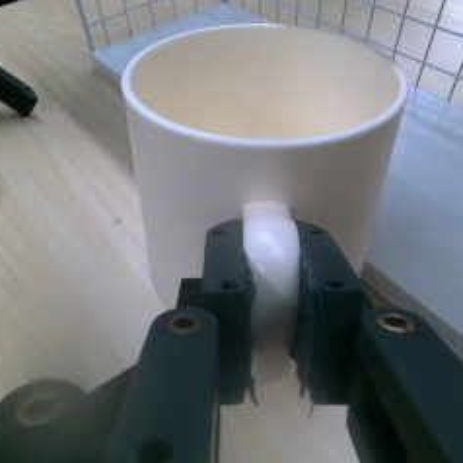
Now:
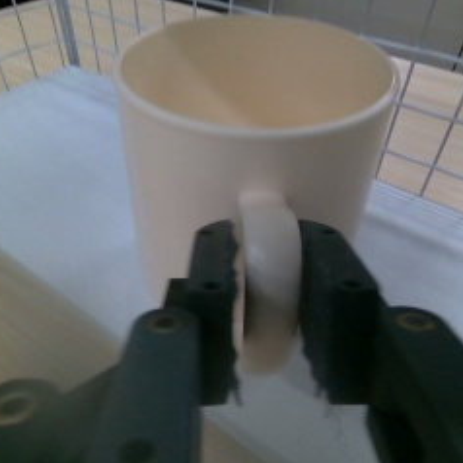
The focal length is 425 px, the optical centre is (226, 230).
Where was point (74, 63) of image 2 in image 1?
[224, 1]
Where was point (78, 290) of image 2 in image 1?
hidden
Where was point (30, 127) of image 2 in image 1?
hidden
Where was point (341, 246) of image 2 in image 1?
on the gripper
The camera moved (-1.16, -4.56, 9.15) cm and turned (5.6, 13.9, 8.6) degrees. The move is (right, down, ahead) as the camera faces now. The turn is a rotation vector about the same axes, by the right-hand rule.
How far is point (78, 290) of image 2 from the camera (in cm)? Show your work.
In image 1: hidden, so can't triangulate
Depth ≈ 17.5 cm
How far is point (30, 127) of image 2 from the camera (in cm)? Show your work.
In image 1: hidden, so can't triangulate
Depth ≈ 27.1 cm
